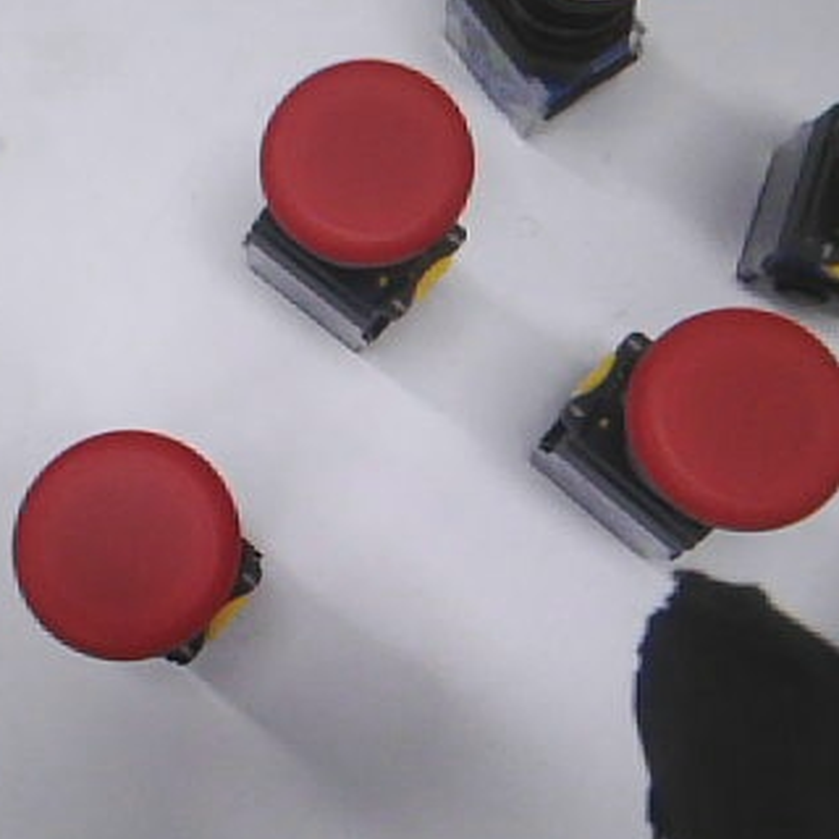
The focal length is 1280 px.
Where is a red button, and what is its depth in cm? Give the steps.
Location: (368, 153)
Edges: (260, 163), (473, 163)
Size in the image = 473 - 260 = 213 px
True size ≈ 3.8 cm
Depth = focal length × true size / size in the image = 1280 × 3.8 / 213 = 22.8 cm
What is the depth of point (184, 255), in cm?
30.1
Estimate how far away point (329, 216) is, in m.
0.226
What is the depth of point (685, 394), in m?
0.219
